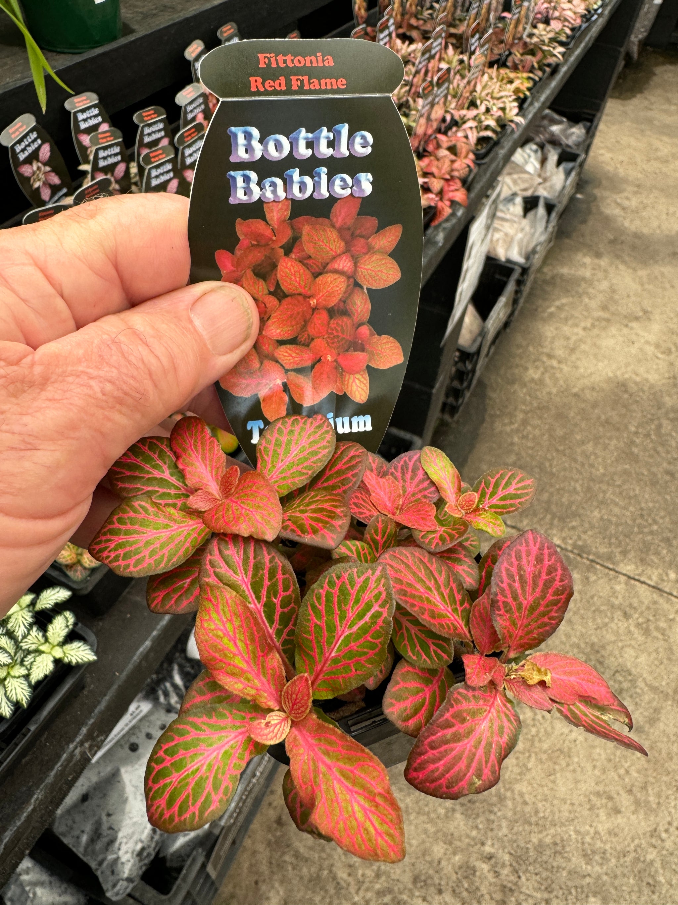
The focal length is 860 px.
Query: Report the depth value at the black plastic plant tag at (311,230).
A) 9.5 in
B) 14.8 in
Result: A
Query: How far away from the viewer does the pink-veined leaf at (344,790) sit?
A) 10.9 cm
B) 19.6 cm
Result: B
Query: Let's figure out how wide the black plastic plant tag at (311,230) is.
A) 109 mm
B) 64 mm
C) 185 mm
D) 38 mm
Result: B
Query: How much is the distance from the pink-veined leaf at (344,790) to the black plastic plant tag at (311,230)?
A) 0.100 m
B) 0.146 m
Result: B
